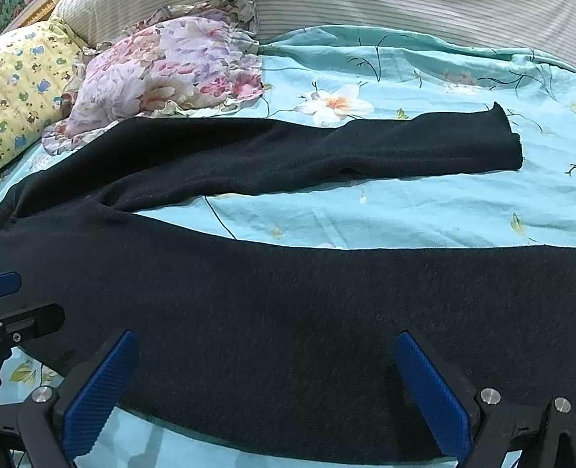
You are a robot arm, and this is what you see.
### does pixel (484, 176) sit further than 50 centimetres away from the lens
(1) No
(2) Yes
1

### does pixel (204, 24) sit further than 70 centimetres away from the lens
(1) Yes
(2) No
2

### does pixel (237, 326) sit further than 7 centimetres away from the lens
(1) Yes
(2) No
1

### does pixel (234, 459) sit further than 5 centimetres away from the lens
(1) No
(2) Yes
2

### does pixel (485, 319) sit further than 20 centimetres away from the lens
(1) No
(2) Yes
1

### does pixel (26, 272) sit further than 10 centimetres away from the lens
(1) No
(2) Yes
2

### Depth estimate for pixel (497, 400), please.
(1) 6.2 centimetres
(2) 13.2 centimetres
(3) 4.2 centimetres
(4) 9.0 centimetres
1

